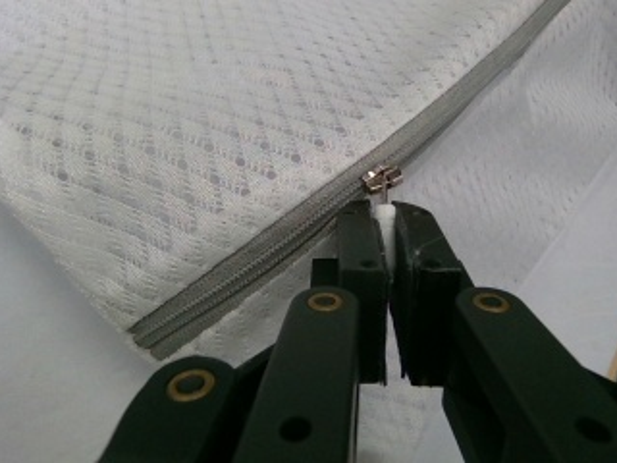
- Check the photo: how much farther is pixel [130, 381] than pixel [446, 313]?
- 4.1 cm
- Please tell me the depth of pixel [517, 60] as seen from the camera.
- 18.8 cm
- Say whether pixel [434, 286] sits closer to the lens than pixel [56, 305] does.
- yes
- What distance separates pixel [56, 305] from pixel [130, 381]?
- 2.9 cm
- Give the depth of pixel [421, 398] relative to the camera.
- 13.6 cm
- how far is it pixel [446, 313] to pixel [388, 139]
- 5.8 cm
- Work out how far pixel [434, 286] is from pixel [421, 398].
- 7.7 cm
